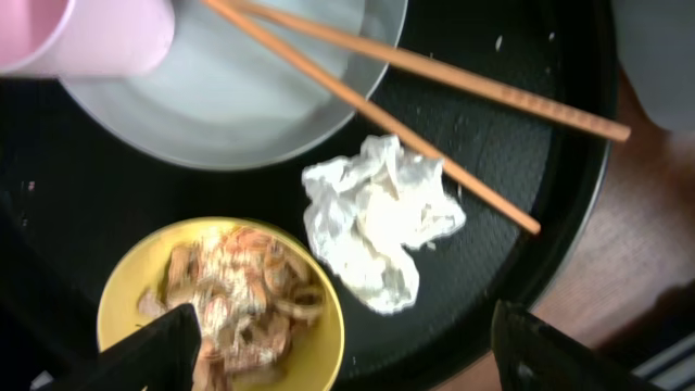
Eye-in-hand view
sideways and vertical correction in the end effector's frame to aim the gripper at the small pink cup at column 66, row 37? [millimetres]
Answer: left: 91 millimetres; up: 69 millimetres
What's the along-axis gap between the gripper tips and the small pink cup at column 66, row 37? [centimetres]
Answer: 5.4 centimetres
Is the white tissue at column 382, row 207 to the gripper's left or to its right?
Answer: right
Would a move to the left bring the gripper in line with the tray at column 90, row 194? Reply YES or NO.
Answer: YES
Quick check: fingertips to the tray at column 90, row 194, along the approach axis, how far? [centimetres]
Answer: 11.6 centimetres
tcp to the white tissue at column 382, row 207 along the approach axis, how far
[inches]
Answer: 3.3 inches
